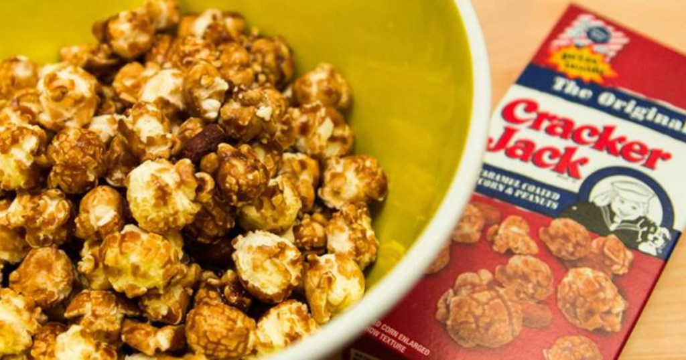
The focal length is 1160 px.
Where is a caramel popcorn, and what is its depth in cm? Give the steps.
Pixel: (140, 261)
Opposite edges: (102, 254), (185, 269)
Size in the image = √((185 - 102)² + (269 - 254)²) = 84 px
Physical size ≈ 2.5 cm
Depth = focal length · physical size / size in the image = 1160 · 2.5 / 84 = 34.5 cm
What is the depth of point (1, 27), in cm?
40.9
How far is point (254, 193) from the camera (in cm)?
35.0
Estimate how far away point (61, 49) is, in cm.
41.4
